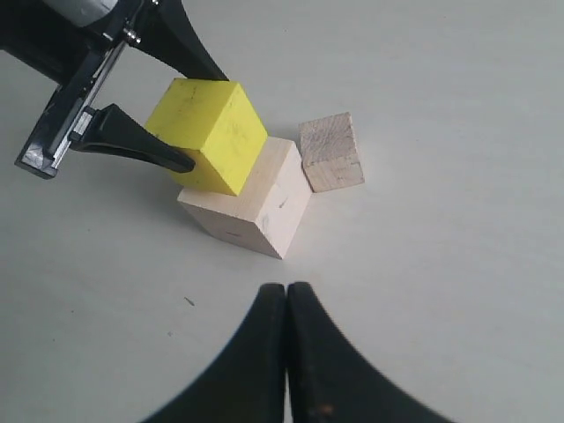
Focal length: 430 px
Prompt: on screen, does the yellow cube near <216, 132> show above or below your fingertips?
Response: above

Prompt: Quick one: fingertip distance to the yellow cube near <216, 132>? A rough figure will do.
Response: 19cm

